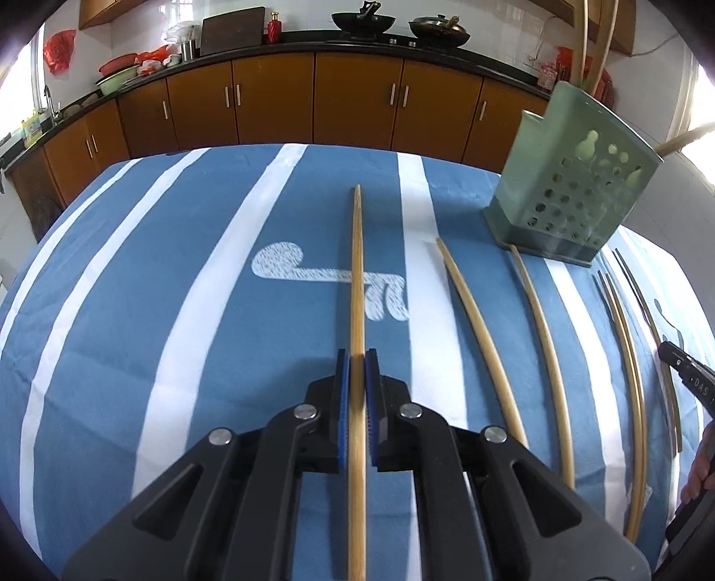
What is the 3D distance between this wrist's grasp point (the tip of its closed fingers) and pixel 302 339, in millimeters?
29

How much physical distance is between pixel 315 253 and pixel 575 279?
0.221 m

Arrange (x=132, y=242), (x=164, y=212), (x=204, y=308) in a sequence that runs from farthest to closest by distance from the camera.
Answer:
1. (x=164, y=212)
2. (x=132, y=242)
3. (x=204, y=308)

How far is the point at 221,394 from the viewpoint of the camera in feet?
0.366

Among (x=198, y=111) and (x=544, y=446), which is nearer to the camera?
(x=544, y=446)

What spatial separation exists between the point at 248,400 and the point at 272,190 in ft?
0.569

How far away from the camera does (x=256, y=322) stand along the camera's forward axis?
0.138 meters

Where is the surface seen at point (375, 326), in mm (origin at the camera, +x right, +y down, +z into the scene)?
(10, 18, 143)

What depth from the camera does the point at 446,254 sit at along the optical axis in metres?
0.178

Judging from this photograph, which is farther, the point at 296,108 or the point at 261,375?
the point at 296,108

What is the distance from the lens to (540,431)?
0.108m

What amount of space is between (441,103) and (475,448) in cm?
132.7

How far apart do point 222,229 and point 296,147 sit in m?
0.151

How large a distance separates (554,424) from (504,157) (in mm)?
1469

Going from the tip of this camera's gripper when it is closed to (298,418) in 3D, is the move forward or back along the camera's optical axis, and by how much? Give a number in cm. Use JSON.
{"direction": "back", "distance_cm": 5.8}

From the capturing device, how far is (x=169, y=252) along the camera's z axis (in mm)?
164

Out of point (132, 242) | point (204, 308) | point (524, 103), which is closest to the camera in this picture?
point (204, 308)

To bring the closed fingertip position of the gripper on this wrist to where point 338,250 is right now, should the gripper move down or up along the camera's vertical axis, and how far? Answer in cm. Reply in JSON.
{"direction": "up", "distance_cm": 6.2}

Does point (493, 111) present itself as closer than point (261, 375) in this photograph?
No

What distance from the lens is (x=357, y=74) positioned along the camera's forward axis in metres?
0.895

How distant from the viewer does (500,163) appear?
1.196 metres

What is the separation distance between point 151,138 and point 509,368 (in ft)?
5.642

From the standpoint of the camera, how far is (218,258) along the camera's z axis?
0.538 ft

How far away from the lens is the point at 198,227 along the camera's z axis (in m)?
0.182

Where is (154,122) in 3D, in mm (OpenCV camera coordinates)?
(-1054, -883, 929)

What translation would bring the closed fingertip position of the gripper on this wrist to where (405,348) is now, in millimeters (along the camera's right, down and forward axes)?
(25, -6, 6)

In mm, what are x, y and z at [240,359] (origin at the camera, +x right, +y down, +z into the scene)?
(-57, 33, 124)
